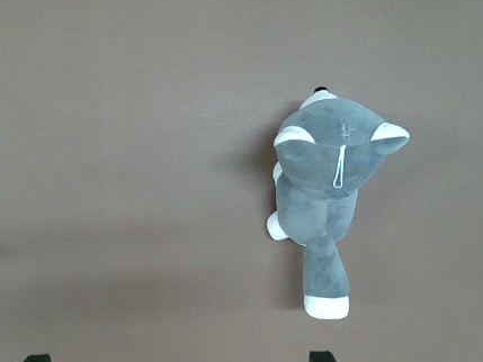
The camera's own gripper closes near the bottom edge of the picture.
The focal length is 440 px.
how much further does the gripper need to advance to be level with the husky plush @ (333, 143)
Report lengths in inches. 11.6 in
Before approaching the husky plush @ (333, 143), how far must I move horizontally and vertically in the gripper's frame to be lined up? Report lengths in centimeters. Right 14.1 cm; up 8.5 cm
